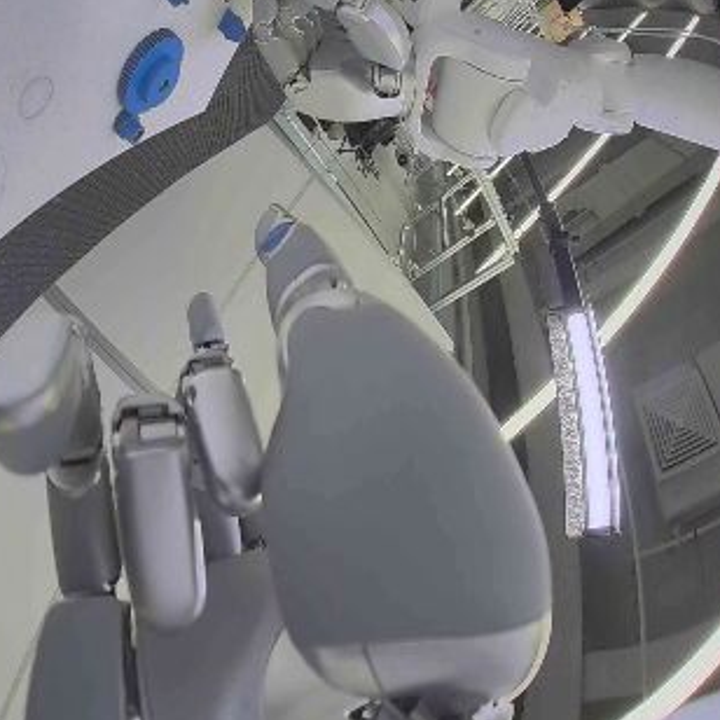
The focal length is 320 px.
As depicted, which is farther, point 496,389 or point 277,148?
point 496,389

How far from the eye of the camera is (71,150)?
5.96 inches

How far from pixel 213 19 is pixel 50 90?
0.168 metres

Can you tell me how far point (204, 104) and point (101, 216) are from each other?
0.174 metres

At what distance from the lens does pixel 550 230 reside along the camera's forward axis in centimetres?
69.4

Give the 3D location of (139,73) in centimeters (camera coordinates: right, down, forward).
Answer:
(-15.1, -17.2, 15.6)

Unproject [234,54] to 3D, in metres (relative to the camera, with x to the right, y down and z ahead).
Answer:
(-0.136, -0.298, 0.293)

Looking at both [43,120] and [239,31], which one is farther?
[239,31]

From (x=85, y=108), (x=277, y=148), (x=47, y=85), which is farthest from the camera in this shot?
(x=277, y=148)

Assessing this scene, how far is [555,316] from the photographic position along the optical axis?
647mm

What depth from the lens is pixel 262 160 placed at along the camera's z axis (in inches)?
47.21

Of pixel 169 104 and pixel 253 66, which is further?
pixel 253 66

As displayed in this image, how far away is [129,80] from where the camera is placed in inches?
6.01

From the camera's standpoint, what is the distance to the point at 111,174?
0.240 meters

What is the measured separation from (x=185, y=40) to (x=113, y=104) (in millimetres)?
80

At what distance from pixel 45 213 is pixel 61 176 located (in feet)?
0.132

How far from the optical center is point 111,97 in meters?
0.156

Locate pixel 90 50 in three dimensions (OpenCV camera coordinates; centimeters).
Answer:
(-15.2, -15.5, 10.7)

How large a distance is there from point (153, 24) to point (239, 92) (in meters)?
0.300

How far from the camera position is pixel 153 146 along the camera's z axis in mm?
288

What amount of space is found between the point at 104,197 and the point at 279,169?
1.118 m

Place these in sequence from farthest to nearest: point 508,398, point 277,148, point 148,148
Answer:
1. point 508,398
2. point 277,148
3. point 148,148

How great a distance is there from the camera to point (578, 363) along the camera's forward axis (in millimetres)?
613
